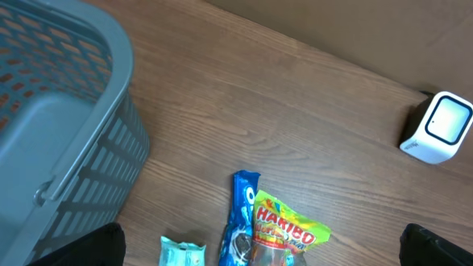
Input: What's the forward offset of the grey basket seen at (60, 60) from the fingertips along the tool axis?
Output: roughly 30.4 cm
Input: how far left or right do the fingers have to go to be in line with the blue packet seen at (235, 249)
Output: 3.9 cm left
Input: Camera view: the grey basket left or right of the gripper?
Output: left
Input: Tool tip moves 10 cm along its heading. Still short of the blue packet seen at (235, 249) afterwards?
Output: yes
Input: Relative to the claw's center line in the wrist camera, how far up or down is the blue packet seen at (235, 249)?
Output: 27.6 cm down
